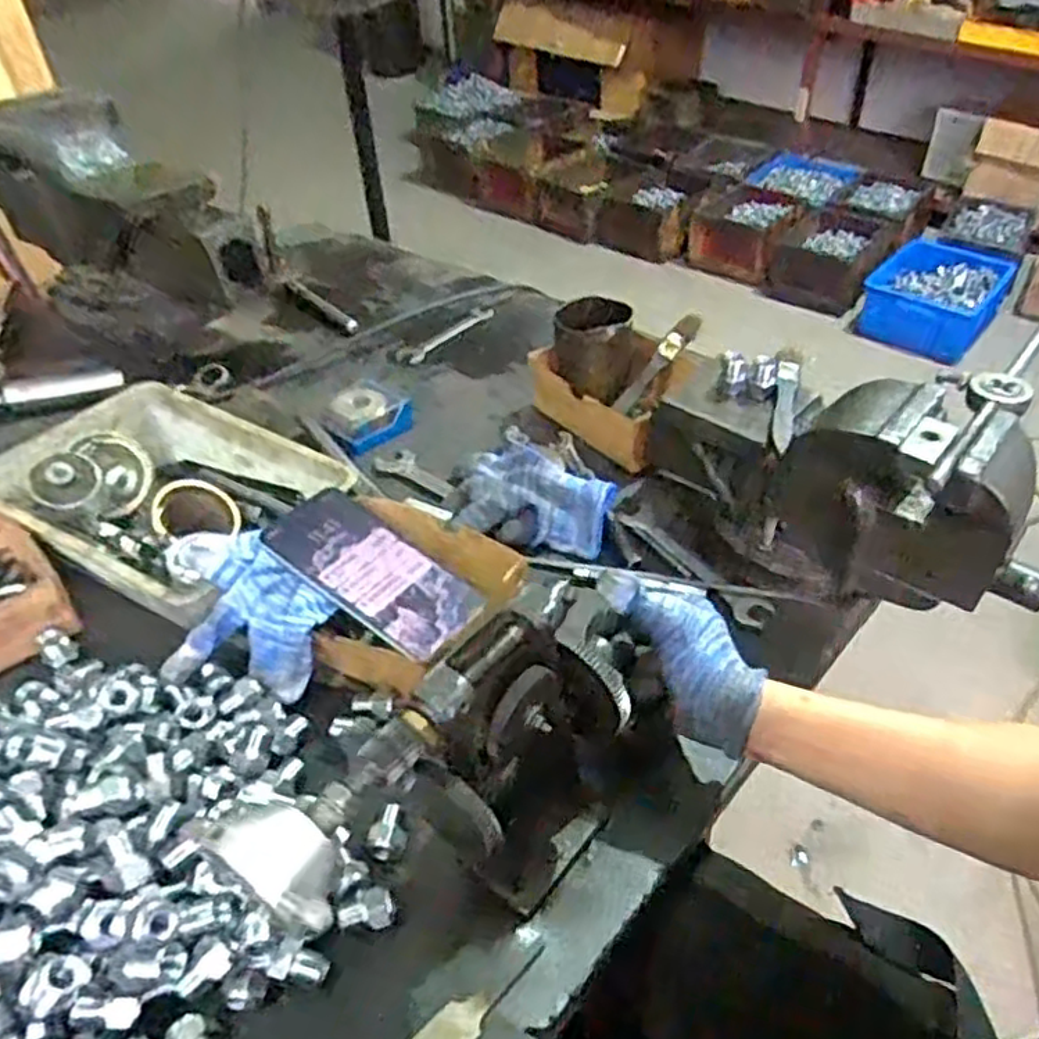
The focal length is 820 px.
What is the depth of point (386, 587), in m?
0.583
